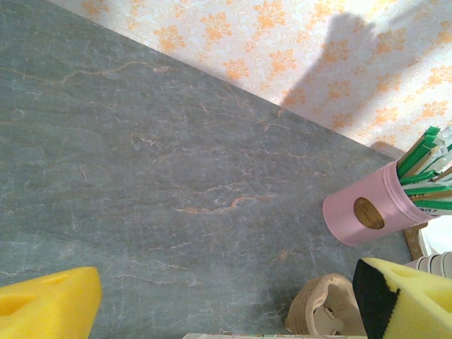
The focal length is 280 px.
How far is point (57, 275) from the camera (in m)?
0.084
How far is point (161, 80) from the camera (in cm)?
50.9
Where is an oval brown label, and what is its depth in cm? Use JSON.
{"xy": [369, 217], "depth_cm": 44.7}
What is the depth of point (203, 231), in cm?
40.3
